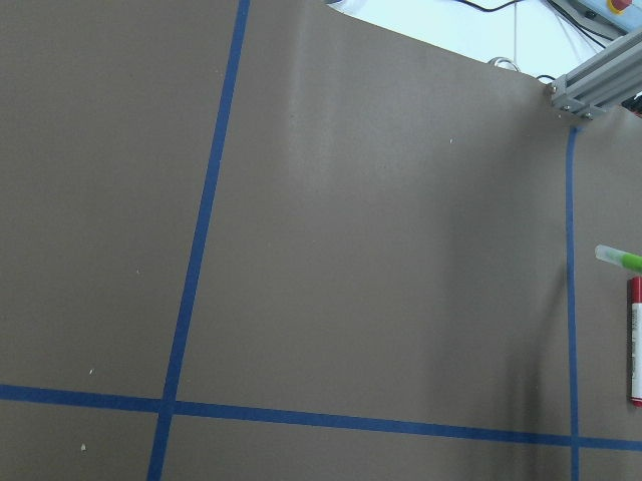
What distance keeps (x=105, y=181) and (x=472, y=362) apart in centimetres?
36.9

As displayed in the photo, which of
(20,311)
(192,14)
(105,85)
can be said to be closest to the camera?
(20,311)

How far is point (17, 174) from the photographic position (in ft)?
1.168

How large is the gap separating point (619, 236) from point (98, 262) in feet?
1.833

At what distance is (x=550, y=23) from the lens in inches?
29.18

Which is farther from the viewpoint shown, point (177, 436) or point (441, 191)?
point (441, 191)

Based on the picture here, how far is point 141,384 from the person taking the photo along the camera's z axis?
0.356 meters

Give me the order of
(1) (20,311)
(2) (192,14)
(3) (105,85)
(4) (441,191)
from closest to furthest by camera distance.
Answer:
(1) (20,311), (3) (105,85), (2) (192,14), (4) (441,191)

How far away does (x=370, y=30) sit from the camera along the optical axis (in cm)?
49.1

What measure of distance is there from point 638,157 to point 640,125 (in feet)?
0.153

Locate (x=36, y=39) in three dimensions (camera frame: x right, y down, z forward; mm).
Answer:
(-234, -167, 380)

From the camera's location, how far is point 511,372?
0.464m

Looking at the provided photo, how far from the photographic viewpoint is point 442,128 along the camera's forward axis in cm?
49.7

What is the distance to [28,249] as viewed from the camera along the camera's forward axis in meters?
0.349

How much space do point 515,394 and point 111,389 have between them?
1.209 feet

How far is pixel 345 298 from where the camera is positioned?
423mm

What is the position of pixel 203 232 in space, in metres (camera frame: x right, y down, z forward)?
(-0.099, -0.008, 0.393)

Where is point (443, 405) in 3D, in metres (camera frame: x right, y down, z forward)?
(0.114, 0.152, 0.433)

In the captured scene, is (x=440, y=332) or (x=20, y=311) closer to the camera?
(x=20, y=311)

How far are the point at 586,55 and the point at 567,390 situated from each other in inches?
22.04

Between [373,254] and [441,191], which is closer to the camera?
[373,254]

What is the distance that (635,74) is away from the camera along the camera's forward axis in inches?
18.90

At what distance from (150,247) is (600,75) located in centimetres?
48.2
